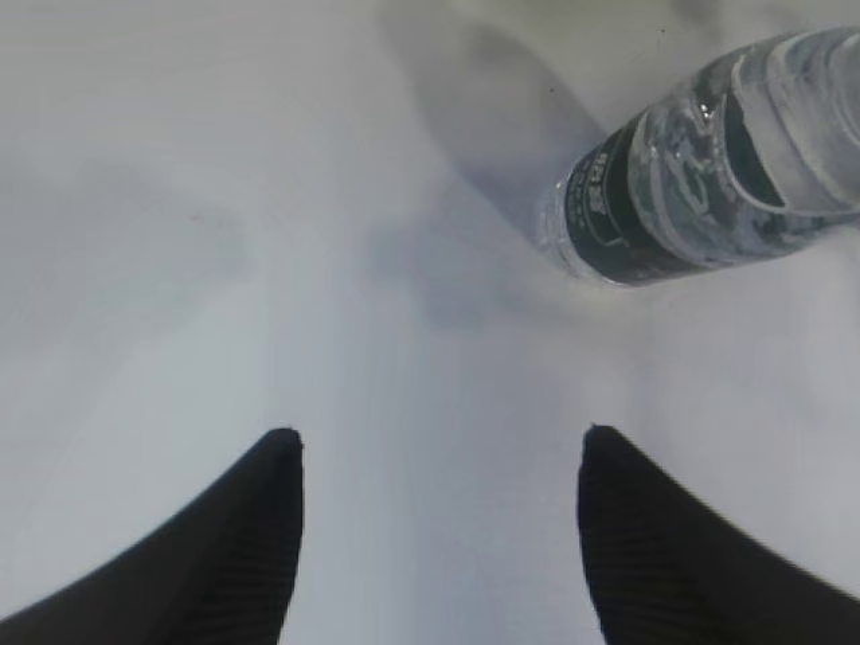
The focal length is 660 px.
- left-right and up-down from the tool axis to the bottle at (735, 171): 0.07m to the right, then 0.04m up
- forward gap from the jaw tips along the gripper's axis to the bottle at (735, 171): 0.07m
